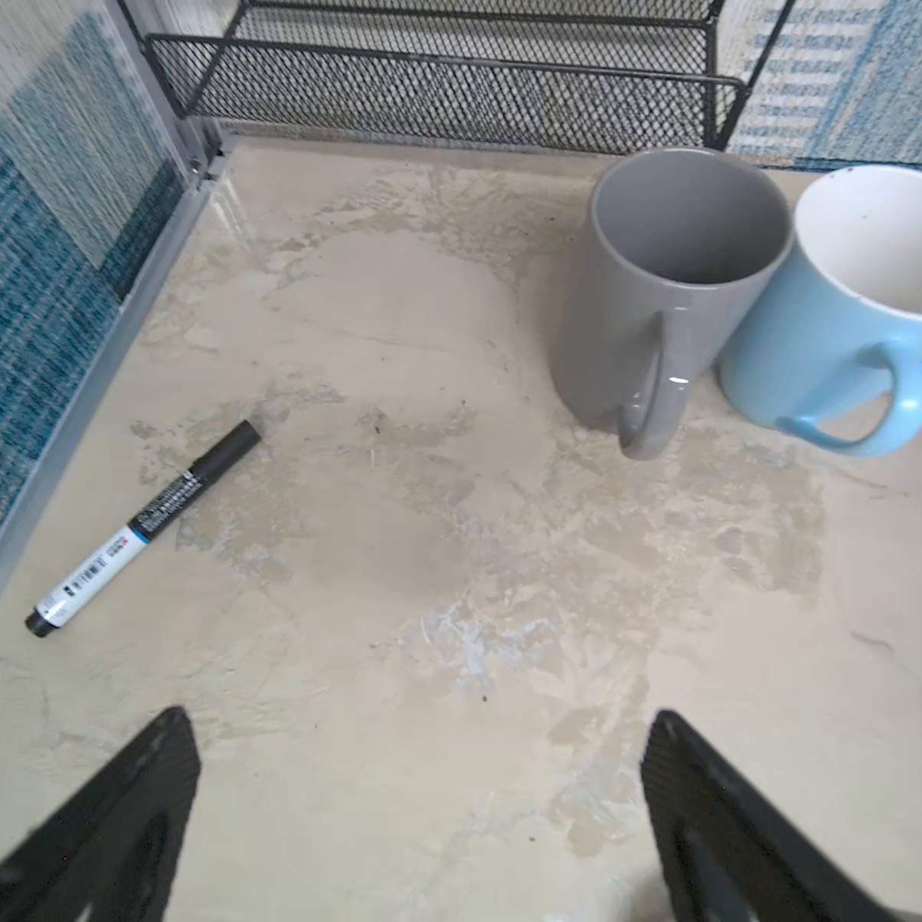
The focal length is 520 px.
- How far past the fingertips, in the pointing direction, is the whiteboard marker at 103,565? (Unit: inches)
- That'd be 6.2 in.
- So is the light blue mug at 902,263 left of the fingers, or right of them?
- Going by the photo, right.
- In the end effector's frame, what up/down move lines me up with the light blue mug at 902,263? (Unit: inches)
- In the gripper frame, the vertical correction needed to align with the light blue mug at 902,263 is 2.0 in up.
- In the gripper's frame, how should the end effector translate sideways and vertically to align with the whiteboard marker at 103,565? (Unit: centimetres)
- Move 16.6 cm to the left and 8.7 cm down.
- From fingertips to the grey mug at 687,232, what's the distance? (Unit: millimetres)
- About 256 mm straight-line.
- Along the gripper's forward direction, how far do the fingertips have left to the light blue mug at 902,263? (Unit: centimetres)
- Roughly 19.1 cm ahead of the tips.
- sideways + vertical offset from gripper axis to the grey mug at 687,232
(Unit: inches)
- Aligning the claw with the grey mug at 687,232 in the gripper's own frame takes 5.3 in to the right and 2.4 in up.
